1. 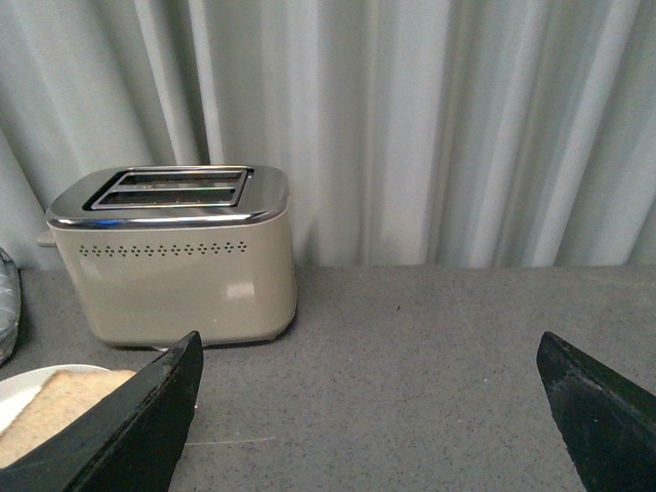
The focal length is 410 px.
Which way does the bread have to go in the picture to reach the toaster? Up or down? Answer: up
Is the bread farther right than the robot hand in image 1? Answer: no
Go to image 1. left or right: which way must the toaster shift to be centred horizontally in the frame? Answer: right
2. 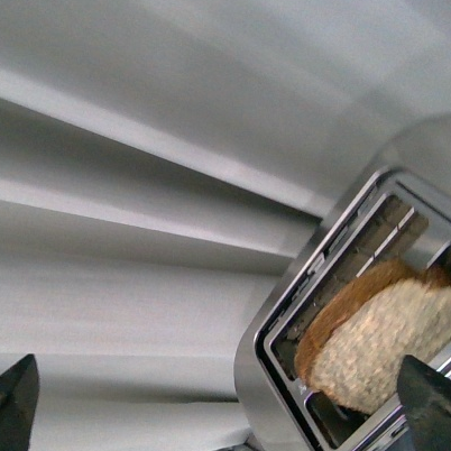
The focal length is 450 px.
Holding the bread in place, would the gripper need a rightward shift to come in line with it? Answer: yes
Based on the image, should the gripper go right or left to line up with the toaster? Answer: right
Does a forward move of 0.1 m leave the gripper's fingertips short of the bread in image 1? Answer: yes
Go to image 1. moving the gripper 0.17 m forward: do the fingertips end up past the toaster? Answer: no
